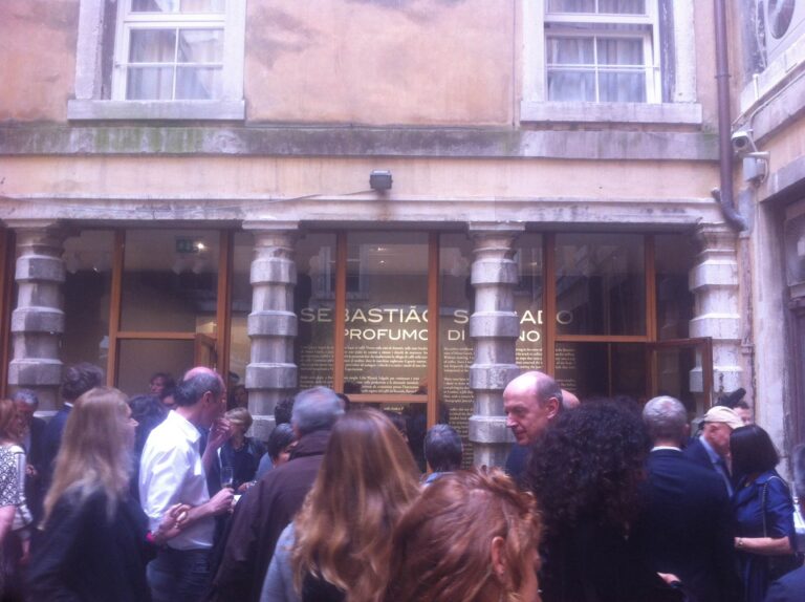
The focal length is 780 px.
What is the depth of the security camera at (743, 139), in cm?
732.8
